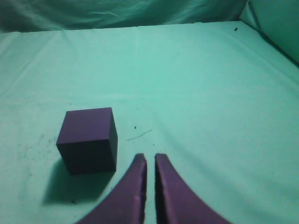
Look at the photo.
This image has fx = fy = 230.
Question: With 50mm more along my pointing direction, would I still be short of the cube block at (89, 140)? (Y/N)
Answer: Y

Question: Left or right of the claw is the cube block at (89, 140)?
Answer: Left

